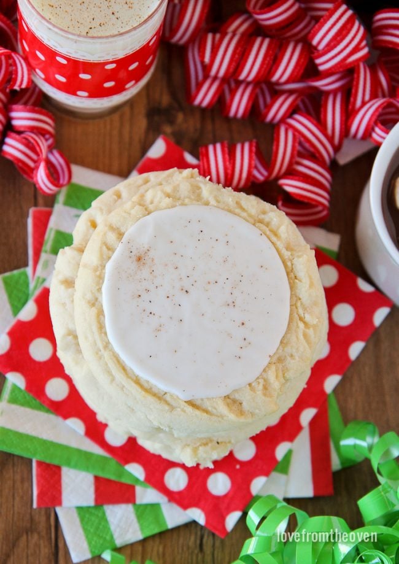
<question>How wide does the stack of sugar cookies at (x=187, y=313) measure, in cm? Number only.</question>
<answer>10.6</answer>
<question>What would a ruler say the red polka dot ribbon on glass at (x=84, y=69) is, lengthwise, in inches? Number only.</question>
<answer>2.0</answer>
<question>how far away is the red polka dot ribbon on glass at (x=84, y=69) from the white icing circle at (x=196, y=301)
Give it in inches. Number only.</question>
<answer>4.1</answer>
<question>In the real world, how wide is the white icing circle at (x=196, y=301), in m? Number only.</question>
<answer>0.073</answer>
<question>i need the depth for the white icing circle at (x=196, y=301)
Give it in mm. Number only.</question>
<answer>435</answer>
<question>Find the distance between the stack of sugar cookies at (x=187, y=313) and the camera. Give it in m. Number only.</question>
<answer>0.434</answer>
